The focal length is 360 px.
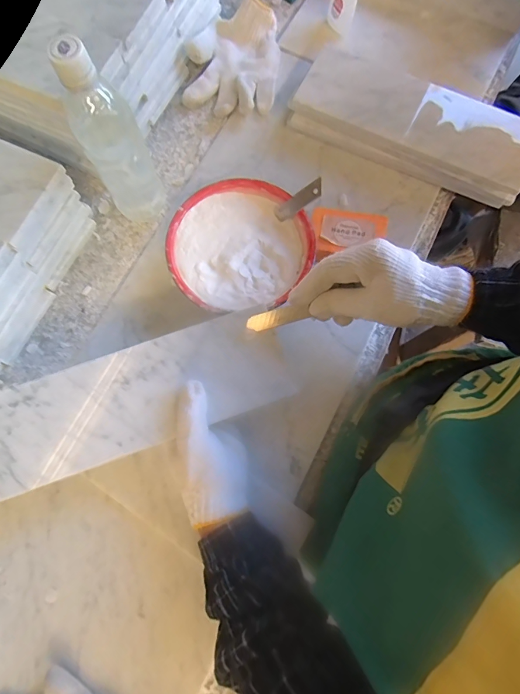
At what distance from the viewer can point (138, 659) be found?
14.69 inches

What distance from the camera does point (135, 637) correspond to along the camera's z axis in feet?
1.238

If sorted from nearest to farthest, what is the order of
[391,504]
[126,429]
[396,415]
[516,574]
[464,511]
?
[516,574] < [464,511] < [391,504] < [396,415] < [126,429]

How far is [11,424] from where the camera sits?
355 mm

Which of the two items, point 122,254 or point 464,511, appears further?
point 122,254

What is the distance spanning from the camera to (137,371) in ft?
1.215

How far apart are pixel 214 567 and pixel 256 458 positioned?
116 mm

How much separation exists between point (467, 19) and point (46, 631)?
3.071 feet

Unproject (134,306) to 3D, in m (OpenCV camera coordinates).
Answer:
(-0.156, -0.050, 0.452)

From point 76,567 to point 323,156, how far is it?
0.575 metres

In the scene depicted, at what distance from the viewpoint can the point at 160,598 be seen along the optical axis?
385 mm

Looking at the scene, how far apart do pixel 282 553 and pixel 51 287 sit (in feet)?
1.329

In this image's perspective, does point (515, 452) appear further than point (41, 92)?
No

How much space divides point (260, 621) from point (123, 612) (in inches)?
7.40

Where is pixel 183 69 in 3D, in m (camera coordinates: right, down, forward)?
(-0.107, -0.387, 0.510)

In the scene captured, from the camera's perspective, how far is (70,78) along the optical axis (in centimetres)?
30.2

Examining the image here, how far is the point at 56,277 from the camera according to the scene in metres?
0.451

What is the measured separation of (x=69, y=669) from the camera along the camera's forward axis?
36.6 centimetres

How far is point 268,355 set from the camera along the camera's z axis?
1.244ft

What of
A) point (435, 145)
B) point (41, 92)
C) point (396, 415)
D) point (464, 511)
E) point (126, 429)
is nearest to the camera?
point (464, 511)

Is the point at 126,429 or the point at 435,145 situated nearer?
the point at 126,429

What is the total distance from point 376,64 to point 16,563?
2.390ft

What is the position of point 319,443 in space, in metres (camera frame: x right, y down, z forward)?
(0.068, 0.110, 0.416)
